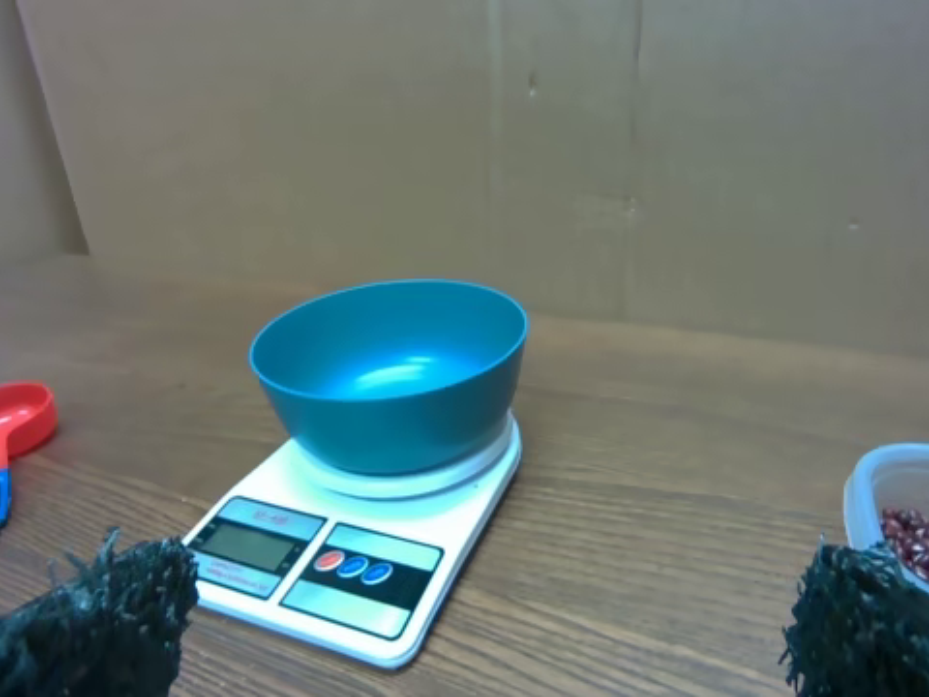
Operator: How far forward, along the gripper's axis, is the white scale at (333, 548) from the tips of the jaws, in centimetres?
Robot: 18.6 cm
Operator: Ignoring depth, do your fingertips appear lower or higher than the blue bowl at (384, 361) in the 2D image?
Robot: lower
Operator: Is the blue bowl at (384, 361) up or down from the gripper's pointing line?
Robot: down
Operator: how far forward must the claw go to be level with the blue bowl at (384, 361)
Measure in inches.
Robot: 13.6 in
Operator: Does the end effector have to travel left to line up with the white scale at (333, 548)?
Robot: yes
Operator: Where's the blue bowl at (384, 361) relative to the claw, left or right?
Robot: left
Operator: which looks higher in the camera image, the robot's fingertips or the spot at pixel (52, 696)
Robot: the robot's fingertips
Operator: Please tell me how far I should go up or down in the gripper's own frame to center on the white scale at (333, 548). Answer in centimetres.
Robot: down: 16.6 cm
